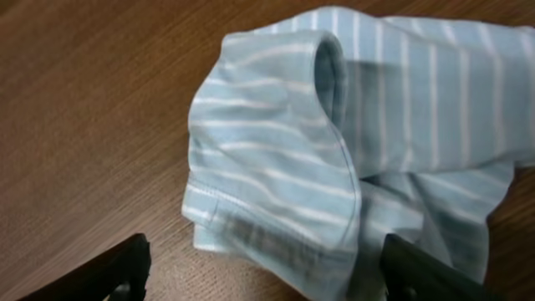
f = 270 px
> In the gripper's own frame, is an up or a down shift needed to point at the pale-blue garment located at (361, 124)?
up
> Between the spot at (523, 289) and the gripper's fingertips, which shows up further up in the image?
the gripper's fingertips
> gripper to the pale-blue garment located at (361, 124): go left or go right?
right
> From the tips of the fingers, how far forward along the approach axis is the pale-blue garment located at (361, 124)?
0.045 m
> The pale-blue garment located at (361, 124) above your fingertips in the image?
yes
